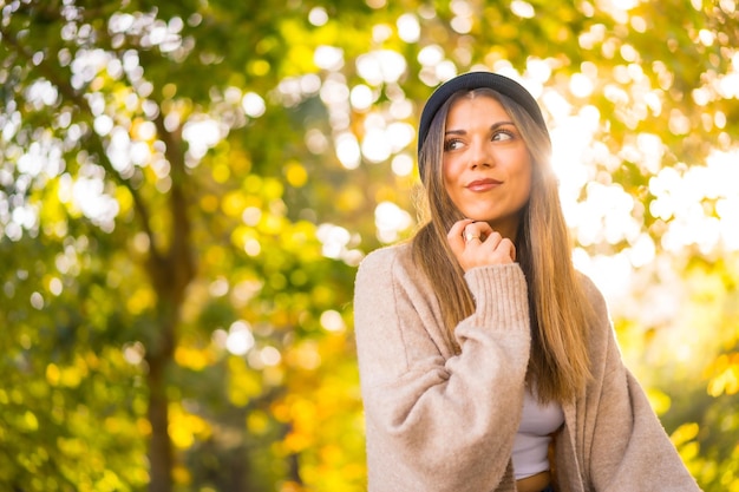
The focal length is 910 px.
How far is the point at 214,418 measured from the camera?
1723 centimetres

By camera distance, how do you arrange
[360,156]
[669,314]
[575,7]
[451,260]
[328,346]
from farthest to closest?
1. [328,346]
2. [360,156]
3. [669,314]
4. [575,7]
5. [451,260]

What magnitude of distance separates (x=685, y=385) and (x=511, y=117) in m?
7.11

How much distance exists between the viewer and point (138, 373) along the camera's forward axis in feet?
21.1

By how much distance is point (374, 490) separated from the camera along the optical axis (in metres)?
2.26

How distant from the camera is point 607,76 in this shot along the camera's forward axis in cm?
443

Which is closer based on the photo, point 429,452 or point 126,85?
point 429,452

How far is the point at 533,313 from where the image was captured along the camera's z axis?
2.49 meters

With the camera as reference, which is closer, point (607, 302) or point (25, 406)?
point (607, 302)

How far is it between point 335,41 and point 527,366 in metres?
3.50

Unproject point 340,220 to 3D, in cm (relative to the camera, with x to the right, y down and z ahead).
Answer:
(-33, -30, 1034)

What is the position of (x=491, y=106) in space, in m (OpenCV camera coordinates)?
(0.33, -0.38, 2.45)

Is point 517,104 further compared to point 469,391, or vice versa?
point 517,104

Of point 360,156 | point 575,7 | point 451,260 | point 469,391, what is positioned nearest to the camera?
point 469,391

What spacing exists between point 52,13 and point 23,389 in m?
1.95

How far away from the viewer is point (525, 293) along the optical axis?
2229 millimetres

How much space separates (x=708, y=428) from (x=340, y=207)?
693 cm

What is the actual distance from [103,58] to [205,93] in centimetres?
55

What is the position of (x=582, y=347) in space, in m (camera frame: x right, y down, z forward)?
(0.58, 0.28, 2.48)

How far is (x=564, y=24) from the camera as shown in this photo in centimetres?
429

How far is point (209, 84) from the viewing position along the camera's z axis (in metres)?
4.73

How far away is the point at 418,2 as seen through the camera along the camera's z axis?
4867 millimetres

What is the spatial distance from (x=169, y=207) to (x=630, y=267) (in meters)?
3.71
